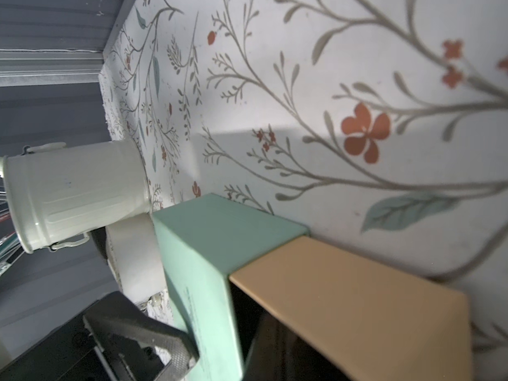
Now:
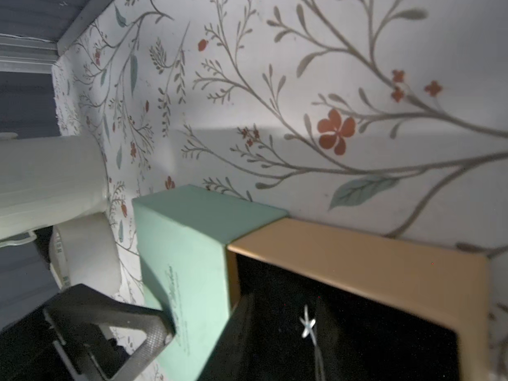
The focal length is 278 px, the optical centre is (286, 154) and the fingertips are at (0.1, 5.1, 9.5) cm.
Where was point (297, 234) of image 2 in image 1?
[310, 263]
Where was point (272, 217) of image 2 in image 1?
[288, 235]
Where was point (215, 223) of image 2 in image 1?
[221, 247]
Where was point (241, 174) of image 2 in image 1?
[260, 183]
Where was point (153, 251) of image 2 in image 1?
[172, 268]
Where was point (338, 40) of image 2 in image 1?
[363, 9]
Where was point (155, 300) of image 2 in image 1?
[180, 318]
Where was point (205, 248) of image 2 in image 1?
[210, 276]
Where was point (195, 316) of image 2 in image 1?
[211, 345]
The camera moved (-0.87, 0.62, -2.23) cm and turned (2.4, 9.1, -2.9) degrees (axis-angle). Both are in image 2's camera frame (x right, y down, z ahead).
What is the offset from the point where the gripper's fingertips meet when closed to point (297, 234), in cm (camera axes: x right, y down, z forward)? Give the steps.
Match in image 1: (310, 263)
Lens distortion: small
With the camera's turn undone = (310, 263) rotated by (-2.4, -9.1, 2.9) degrees = (260, 277)
Parallax in y = 277 - 234 = 43 px
Pixels from centre = 277 - 154 = 123 px
Depth = (focal length * move down - pixels from centre * move ahead) / parallax = (278 * 0.62 - 123 * (-2.23)) / 43 = (172.36 - (-274.29)) / 43 = 446.65 / 43 = 10.4 cm
Right of the camera ~ 0.4 cm
Down from the camera ~ 2.8 cm
From the fingertips = (right, down, depth) - fingertips = (0.4, 2.8, 10.4) - (0.1, 5.1, 9.5) = (0.3, -2.3, 0.9) cm
Between the fingers? no
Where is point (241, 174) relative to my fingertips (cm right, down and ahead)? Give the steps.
Match in image 1: (260, 183)
Lens distortion: small
With the camera's turn undone = (260, 183) rotated by (-2.4, -9.1, 2.9) degrees = (212, 193)
Parallax in x = 212 - 241 = -29 px
Pixels from centre = 212 - 286 = -74 px
Depth = (focal length * move right - pixels from centre * move ahead) / parallax = (278 * (-0.87) - (-74) * (-2.23)) / (-29) = (-241.86 - 165.02) / (-29) = -406.88 / (-29) = 14.0 cm
Right of the camera = (x - centre x) * depth / focal length = (241 - 286) * 14.0 / 278 = -2.3 cm
Down from the camera = (y - centre y) * depth / focal length = (174 - 154) * 14.0 / 278 = 1.0 cm
From the fingertips = (right, down, depth) - fingertips = (-2.3, 1.0, 14.0) - (0.1, 5.1, 9.5) = (-2.4, -4.1, 4.5) cm
Between the fingers? no
